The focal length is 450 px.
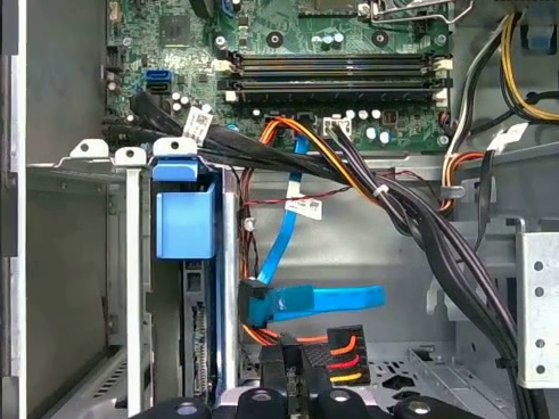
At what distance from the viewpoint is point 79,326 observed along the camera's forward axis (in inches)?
10.63

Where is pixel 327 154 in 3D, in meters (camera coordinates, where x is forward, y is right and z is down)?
(0.269, 0.028, -0.033)

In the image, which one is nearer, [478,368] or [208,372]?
[208,372]

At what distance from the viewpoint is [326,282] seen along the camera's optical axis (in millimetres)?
341

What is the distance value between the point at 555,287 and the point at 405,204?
9.9 cm

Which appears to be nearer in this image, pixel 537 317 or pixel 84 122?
pixel 537 317

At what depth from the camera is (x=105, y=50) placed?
1.012ft

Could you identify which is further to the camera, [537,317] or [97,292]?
[97,292]

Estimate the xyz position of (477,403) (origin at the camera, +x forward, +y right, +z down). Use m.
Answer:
(0.257, 0.110, 0.108)

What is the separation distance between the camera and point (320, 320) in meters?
0.34

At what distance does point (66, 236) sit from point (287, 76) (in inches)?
6.87

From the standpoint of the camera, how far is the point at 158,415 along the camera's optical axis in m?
0.10

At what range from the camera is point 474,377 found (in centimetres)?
29.7

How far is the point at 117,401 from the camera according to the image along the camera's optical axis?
221mm

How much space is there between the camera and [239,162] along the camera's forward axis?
0.858 ft

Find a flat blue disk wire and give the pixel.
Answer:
(318, 302)

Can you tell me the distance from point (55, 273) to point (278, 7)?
0.23 meters

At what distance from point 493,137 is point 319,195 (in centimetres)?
14.0
